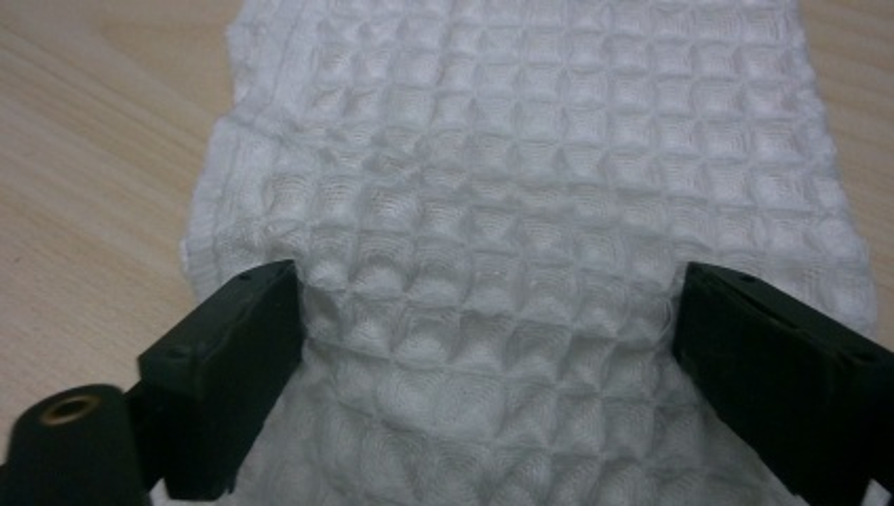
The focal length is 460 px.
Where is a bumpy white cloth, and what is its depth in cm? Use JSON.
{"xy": [492, 154], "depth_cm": 11.5}
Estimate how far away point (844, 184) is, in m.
0.113
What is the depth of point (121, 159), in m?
0.123
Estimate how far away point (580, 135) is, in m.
0.116
